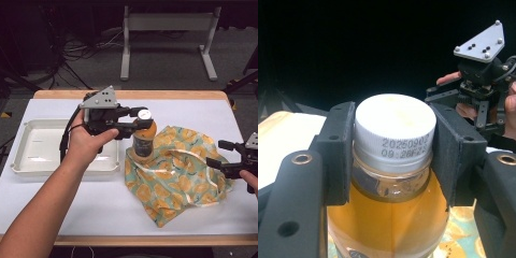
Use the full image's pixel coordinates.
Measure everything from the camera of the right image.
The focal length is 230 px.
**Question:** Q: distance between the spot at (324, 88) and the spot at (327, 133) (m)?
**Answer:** It comes to 1.350 m.

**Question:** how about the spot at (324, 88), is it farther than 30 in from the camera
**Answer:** yes

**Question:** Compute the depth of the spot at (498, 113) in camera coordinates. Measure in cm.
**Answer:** Maybe 29.7 cm.

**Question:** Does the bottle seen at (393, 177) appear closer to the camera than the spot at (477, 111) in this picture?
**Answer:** yes

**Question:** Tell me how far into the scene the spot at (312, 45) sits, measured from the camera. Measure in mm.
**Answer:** About 1250 mm.

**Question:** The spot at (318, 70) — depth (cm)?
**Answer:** Somewhere near 131.3 cm.

